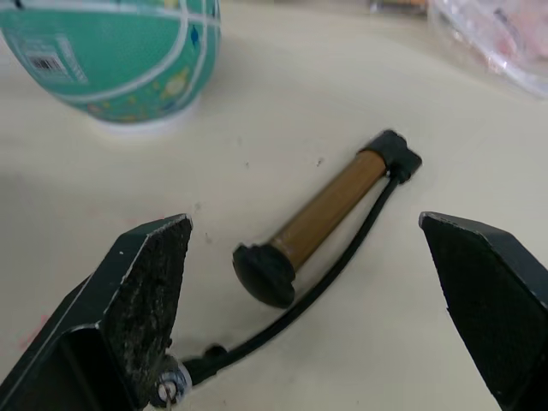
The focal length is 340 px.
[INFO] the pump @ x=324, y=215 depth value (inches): 8.6
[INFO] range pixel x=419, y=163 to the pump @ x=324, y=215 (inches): 4.2
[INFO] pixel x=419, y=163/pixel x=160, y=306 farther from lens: pixel x=419, y=163
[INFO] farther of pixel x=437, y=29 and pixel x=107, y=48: pixel x=437, y=29
